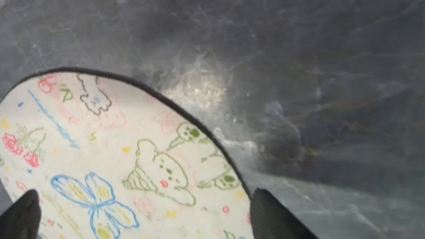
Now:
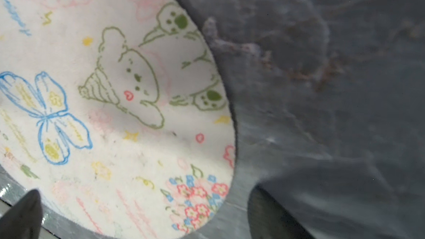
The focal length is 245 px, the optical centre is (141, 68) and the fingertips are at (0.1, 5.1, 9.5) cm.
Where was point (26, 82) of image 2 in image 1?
[77, 181]
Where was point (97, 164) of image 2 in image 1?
out of view
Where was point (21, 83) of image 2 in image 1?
[73, 182]
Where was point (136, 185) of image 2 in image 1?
out of view
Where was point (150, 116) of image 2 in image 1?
[184, 197]
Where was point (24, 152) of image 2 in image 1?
[78, 237]
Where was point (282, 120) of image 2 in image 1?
[286, 189]
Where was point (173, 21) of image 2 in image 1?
[188, 133]
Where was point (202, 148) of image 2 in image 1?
[229, 217]
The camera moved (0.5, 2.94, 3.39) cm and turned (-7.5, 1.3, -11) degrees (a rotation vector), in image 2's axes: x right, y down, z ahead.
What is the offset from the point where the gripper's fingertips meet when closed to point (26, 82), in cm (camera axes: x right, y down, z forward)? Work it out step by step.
Match in image 1: (77, 181)
Lens distortion: small, but non-square pixels can throw off triangulation
Estimated depth ~ 12.4 cm
Right of the camera = (x - centre x) * depth / focal length = (26 - 141) * 12.4 / 245 = -5.8 cm
Down from the camera = (y - centre y) * depth / focal length = (82 - 68) * 12.4 / 245 = 0.7 cm
Offset = (right, down, depth) - fingertips = (-5.8, 0.7, 12.4) - (0.1, 5.1, 9.5) = (-5.9, -4.4, 2.9) cm
Is that point where the fingertips would close? no
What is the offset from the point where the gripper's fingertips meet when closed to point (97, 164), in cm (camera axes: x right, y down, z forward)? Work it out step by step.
Match in image 1: out of view, so can't triangulate
Estimated depth ~ 12.8 cm
Right of the camera ~ -2.3 cm
Down from the camera ~ 4.7 cm
Offset = (right, down, depth) - fingertips = (-2.3, 4.7, 12.8) - (0.1, 5.1, 9.5) = (-2.4, -0.4, 3.3) cm
Is that point where the fingertips would close? no
